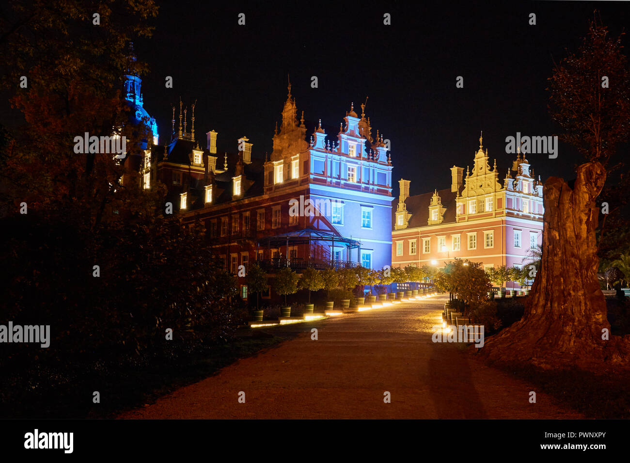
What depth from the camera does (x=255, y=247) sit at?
4694 centimetres

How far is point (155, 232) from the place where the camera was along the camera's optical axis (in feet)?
41.8

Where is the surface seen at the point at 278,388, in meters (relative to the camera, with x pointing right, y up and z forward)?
(-0.71, -3.04, 10.14)

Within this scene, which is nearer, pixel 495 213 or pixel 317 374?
pixel 317 374

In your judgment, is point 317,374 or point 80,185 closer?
point 317,374

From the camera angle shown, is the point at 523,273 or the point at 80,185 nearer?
the point at 80,185

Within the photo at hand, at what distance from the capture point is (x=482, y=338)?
1481 cm

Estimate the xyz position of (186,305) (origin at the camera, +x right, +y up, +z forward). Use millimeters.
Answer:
(-3162, -1829, 12875)

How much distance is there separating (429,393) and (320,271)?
833 inches

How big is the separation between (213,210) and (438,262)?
26.8m

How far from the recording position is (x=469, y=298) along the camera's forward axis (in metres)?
18.9

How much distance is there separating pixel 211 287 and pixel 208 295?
0.33m

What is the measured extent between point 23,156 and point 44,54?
5834 millimetres

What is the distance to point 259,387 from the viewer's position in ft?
33.6

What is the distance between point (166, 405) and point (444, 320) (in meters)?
14.8

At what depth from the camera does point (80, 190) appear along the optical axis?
2020 centimetres

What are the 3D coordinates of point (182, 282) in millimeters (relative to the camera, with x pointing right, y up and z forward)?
(-3193, -1242, 12617)

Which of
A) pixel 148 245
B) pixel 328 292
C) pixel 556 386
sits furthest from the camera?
pixel 328 292

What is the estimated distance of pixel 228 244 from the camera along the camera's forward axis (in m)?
51.3

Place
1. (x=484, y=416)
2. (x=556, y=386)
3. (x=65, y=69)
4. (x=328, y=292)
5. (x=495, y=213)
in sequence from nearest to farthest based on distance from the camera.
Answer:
(x=484, y=416) < (x=556, y=386) < (x=65, y=69) < (x=328, y=292) < (x=495, y=213)

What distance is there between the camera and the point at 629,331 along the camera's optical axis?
16016 mm

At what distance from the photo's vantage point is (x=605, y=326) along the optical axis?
493 inches

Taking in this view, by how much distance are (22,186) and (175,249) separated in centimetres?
929
